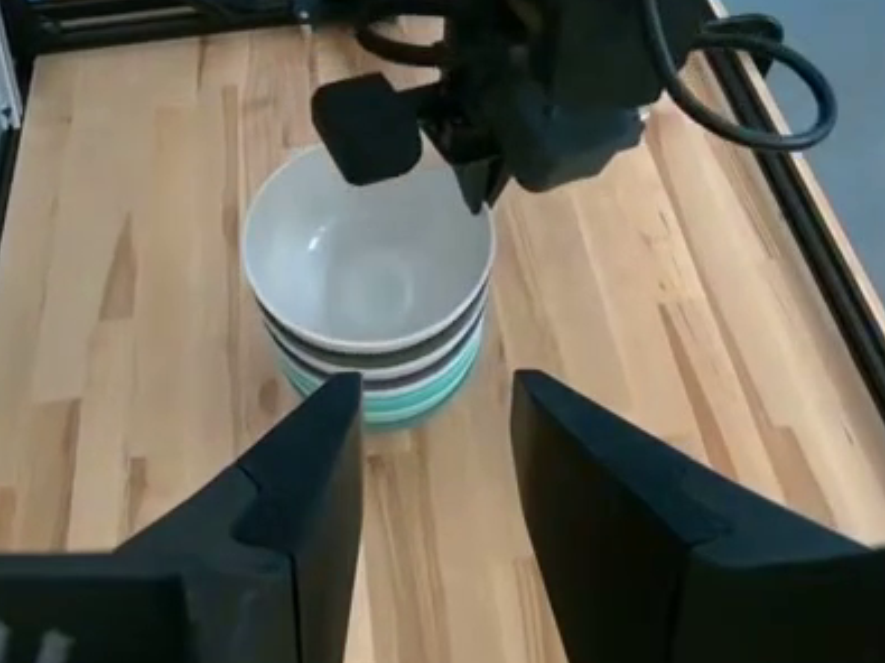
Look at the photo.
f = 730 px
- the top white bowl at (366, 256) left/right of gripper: Left
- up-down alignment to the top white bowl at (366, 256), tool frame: 0.11 metres down
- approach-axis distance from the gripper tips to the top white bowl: 0.39 metres
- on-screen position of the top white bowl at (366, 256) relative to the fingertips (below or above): Above
